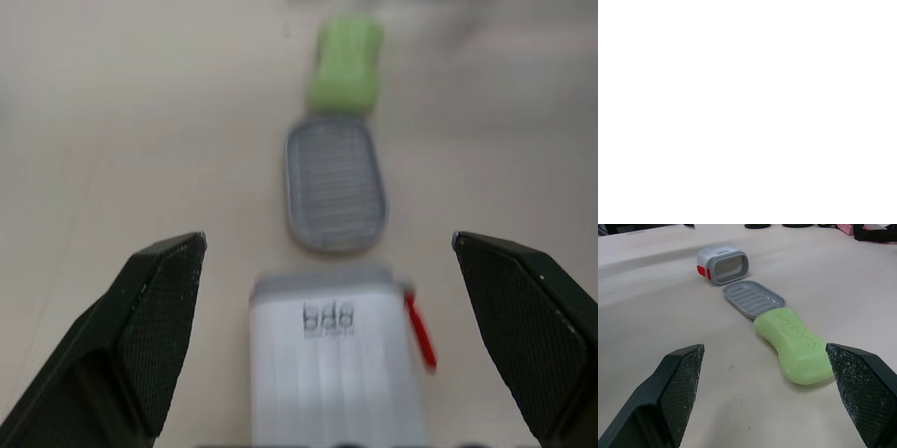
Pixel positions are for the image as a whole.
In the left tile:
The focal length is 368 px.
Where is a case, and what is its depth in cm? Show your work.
Position in the image: (326, 355)
Opposite edges: (250, 359), (413, 354)
Span in the image = √((413 − 250)² + (359 − 354)²) = 163 px
Actual span ≈ 5.5 cm
Distance = focal length × actual span / span in the image = 368 × 5.5 / 163 = 12.4 cm
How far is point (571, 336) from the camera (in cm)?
6.0
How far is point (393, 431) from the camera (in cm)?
11.0
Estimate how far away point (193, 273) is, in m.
0.093
